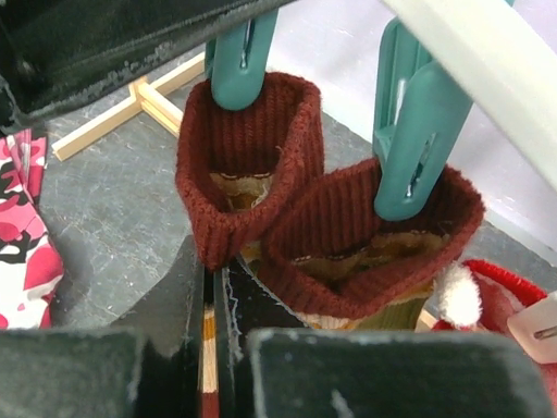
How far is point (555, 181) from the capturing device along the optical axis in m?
0.098

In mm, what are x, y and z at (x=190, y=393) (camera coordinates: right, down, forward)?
(-10, 20, 51)

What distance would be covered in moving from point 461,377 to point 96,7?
87 mm

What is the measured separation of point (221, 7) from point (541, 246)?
22.19 inches

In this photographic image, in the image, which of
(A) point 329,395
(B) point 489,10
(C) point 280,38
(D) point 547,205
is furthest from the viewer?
(C) point 280,38

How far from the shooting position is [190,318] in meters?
0.082

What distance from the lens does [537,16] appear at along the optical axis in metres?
0.441

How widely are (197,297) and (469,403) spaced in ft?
0.221

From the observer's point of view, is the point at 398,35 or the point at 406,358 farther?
the point at 398,35

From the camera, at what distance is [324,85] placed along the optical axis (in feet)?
2.141

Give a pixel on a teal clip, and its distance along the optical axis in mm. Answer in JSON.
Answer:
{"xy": [242, 52], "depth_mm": 119}

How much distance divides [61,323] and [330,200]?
16.22 inches

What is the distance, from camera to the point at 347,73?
620 millimetres

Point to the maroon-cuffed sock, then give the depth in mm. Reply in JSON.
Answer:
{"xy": [247, 140], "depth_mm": 140}

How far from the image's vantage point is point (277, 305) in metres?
0.091

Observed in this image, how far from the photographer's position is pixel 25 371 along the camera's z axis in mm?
31

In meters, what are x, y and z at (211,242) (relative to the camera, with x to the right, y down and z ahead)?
(-0.016, 0.008, 0.107)

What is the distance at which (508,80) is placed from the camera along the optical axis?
0.089 meters

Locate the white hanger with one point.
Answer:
(508, 70)

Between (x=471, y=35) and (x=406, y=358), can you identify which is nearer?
(x=406, y=358)
